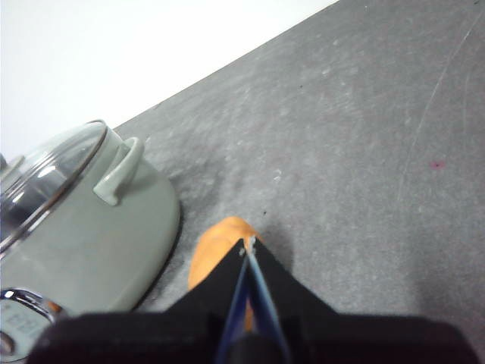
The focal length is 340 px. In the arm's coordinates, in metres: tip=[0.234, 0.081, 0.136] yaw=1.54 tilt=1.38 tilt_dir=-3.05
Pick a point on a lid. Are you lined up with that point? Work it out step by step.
Lid: pixel (34, 180)
Going straight down, the gripper lands: below the picture
Error right in the picture ~ -0.270 m
Error up in the picture ~ 0.225 m
Picture right, in the arm's axes = (cos(yaw), sin(yaw)) = (cos(1.54), sin(1.54)) = (0.031, 1.000)
Picture up, in the arm's axes = (-sin(yaw), cos(yaw)) = (-1.000, 0.031)
Move = error right * picture right + error up * picture up = -0.270 * (0.031, 1.000) + 0.225 * (-1.000, 0.031) = (-0.233, -0.263) m
Target = tip + move = (0.234, 0.081) + (-0.233, -0.263) = (0.001, -0.182) m
Distance to move = sqrt((-0.233)**2 + (-0.263)**2) = 0.351 m
Lined up (within 0.02 m)? 0.351 >= 0.02, so no
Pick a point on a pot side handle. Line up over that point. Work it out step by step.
Pot side handle: pixel (107, 187)
Going straight down, the gripper lands: below the picture
Error right in the picture ~ -0.148 m
Error up in the picture ~ 0.152 m
Picture right, in the arm's axes = (cos(yaw), sin(yaw)) = (cos(1.54), sin(1.54)) = (0.031, 1.000)
Picture up, in the arm's axes = (-sin(yaw), cos(yaw)) = (-1.000, 0.031)
Move = error right * picture right + error up * picture up = -0.148 * (0.031, 1.000) + 0.152 * (-1.000, 0.031) = (-0.157, -0.143) m
Target = tip + move = (0.234, 0.081) + (-0.157, -0.143) = (0.077, -0.062) m
Distance to move = sqrt((-0.157)**2 + (-0.143)**2) = 0.212 m
Lined up before moving (within 0.02 m)? 0.212 >= 0.02, so no
